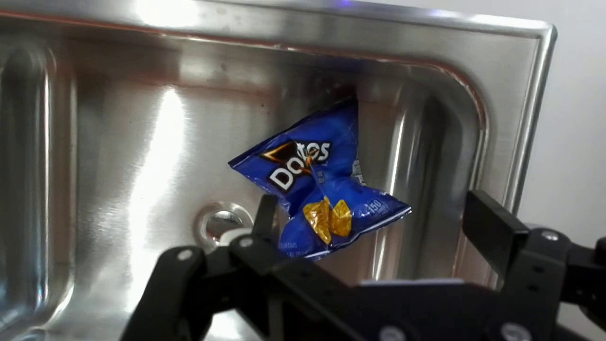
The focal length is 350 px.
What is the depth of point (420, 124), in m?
0.323
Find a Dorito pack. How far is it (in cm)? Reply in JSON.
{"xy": [326, 189], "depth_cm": 31.3}
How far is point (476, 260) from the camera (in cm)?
25.8
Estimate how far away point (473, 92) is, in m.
0.238
